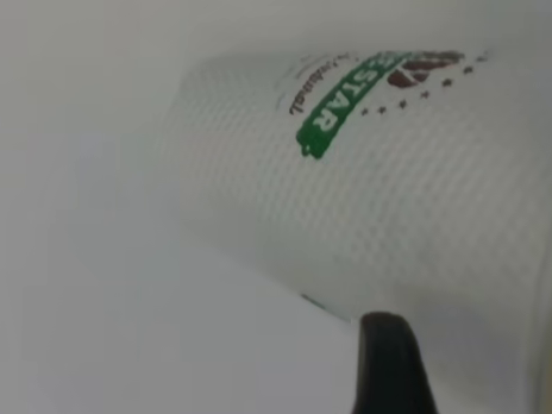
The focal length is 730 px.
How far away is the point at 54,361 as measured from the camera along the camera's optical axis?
331 millimetres

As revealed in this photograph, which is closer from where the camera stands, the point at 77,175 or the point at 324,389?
the point at 324,389

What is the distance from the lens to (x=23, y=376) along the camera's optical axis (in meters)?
0.341

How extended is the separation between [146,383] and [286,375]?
2.63 inches

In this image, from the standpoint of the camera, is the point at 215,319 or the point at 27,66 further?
the point at 27,66

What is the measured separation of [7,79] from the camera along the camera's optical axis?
1.124ft

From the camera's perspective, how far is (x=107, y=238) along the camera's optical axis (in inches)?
12.38

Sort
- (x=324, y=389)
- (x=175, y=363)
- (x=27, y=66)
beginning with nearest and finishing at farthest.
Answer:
(x=324, y=389)
(x=175, y=363)
(x=27, y=66)

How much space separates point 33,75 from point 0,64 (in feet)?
0.076

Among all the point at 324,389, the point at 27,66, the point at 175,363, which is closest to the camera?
the point at 324,389

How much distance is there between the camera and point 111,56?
1.022 ft

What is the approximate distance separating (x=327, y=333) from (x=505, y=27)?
0.393 feet

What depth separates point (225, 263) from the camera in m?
0.285

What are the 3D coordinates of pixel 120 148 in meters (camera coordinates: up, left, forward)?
(0.025, 0.066, 0.310)

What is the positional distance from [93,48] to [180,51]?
4.7cm

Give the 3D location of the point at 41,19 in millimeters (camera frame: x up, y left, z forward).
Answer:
(86, 107, 332)

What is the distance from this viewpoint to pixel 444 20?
0.243 meters

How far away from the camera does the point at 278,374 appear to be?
0.897 ft

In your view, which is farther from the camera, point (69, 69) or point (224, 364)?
point (69, 69)

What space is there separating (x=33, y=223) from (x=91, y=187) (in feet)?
0.126

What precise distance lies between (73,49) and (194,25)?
6.6cm

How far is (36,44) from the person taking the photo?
33.3 cm

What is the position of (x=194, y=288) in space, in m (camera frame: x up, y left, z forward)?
(-0.033, 0.033, 0.292)
